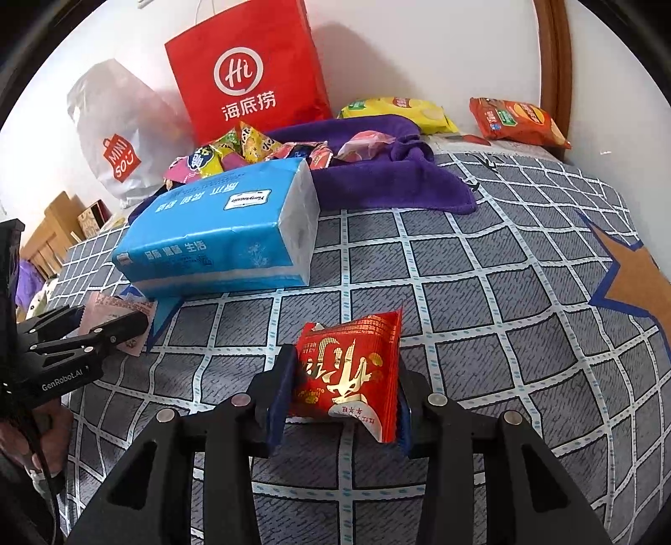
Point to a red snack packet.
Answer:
[352,361]

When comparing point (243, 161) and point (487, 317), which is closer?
point (487, 317)

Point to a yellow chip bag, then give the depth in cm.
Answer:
[399, 111], 31.7 cm

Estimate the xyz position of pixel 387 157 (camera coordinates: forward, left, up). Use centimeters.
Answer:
(24.5, -4.9, 13.5)

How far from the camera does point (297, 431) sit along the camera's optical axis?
100 millimetres

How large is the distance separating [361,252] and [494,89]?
49.2cm

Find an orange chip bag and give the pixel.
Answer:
(516,122)

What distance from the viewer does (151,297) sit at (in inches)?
7.05

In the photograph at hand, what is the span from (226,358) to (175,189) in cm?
15.3

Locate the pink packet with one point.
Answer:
[113,308]

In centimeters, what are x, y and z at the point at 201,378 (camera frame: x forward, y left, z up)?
(12.6, 8.0, -5.4)

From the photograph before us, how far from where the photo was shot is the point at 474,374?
0.107 m

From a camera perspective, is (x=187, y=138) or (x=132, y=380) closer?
(x=132, y=380)

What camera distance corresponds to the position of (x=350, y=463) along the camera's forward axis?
0.283 feet

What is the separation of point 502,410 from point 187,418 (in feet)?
0.414

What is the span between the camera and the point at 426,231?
0.586ft

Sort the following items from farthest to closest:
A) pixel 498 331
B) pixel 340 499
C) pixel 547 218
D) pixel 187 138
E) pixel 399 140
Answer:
pixel 187 138, pixel 399 140, pixel 547 218, pixel 498 331, pixel 340 499

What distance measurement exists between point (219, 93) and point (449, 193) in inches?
14.64

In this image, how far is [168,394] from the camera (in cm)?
11.9

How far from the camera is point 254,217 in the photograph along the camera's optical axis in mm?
124

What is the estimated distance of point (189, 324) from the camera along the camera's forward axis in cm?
15.6
